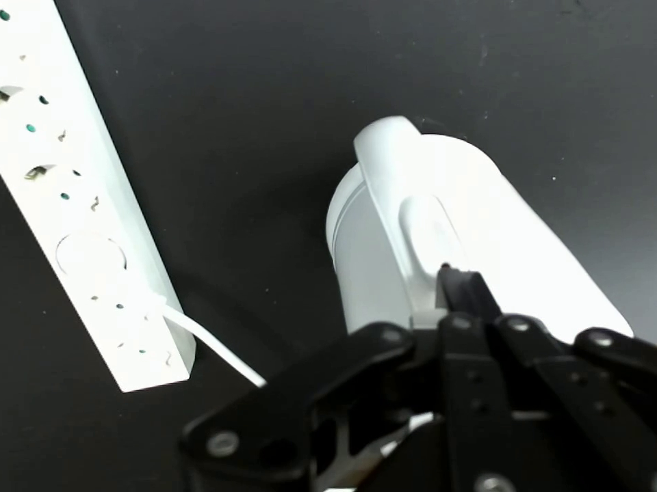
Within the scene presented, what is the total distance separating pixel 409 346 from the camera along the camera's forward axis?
119 mm

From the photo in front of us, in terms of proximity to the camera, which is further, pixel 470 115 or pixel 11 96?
pixel 470 115

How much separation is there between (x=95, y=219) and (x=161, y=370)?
123 mm

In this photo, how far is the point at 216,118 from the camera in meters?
0.317

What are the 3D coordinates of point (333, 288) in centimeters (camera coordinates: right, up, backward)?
(0.4, -3.3, -38.9)

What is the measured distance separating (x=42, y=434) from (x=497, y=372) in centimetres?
45.4

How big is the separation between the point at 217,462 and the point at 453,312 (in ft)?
0.252

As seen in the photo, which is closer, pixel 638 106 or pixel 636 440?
pixel 636 440

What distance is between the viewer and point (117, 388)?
16.63 inches

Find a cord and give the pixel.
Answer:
(215, 346)

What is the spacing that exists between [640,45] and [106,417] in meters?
0.491

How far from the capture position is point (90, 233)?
31.0cm

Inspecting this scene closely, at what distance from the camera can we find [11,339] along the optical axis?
0.388m

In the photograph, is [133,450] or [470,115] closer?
[470,115]

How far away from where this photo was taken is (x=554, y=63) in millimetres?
313

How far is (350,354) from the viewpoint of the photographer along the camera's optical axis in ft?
0.367

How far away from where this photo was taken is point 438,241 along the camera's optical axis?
180mm

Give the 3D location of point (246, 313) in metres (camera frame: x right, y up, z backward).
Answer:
(-0.063, -0.053, -0.396)
